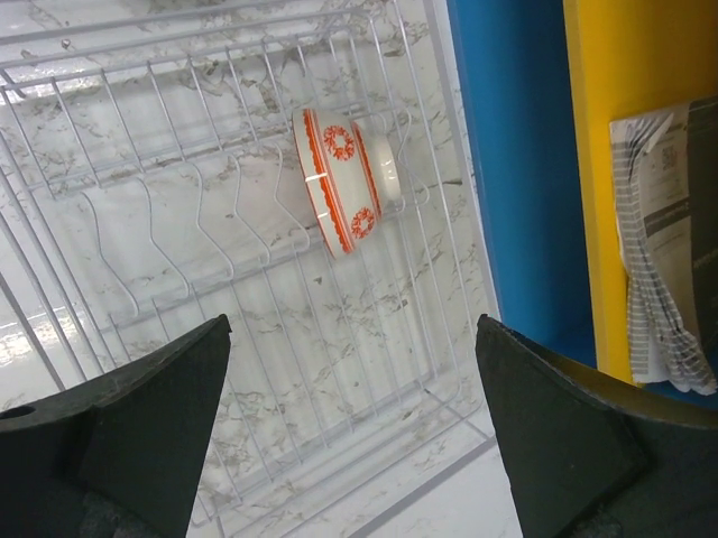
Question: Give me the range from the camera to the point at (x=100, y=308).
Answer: 33.9 centimeters

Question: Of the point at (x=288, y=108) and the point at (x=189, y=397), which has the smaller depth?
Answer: the point at (x=189, y=397)

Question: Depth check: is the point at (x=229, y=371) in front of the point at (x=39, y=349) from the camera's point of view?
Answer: no

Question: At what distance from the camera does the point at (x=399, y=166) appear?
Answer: 44.3 centimeters

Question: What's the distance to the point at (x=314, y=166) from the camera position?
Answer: 27.5 centimeters

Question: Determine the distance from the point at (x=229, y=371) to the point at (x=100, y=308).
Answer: 11.7 centimeters

